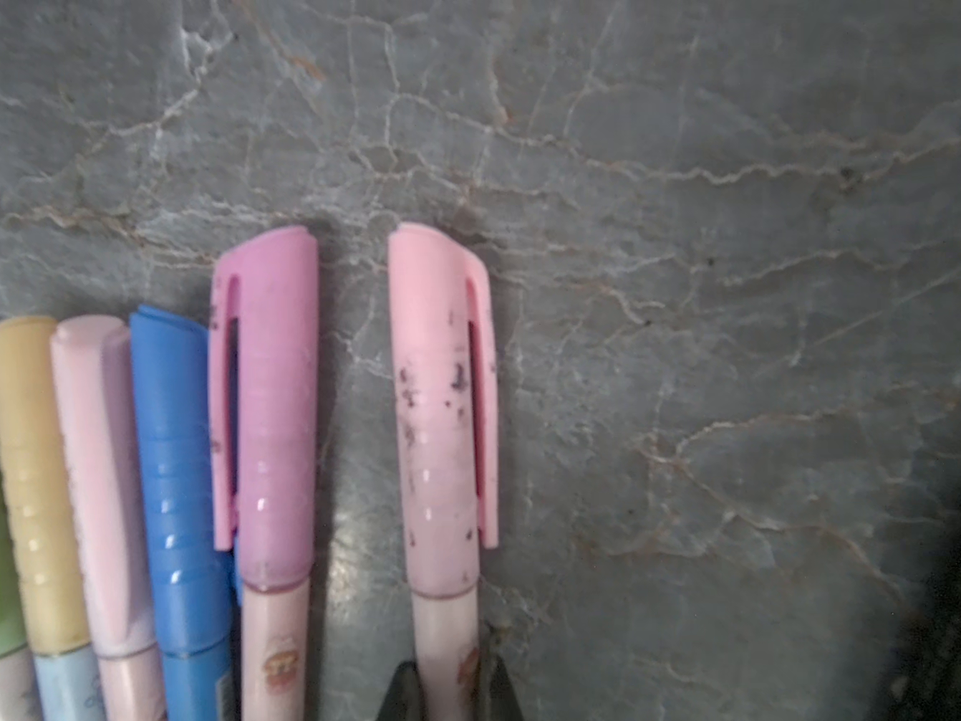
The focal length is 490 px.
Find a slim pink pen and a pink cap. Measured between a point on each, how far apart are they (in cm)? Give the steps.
Slim pink pen: pixel (93, 386), depth ~ 8.3 cm
Pink cap: pixel (266, 294), depth ~ 8.0 cm
Difference across the image ~ 3.4 cm
Depth difference = 8.3 - 8.0 = 0.3 cm
Distance = sqrt(difference across the image**2 + depth difference**2) = sqrt(3.4**2 + 0.3**2) = 3.4 cm
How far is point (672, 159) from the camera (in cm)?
8.4
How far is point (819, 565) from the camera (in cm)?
9.0
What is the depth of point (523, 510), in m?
0.092
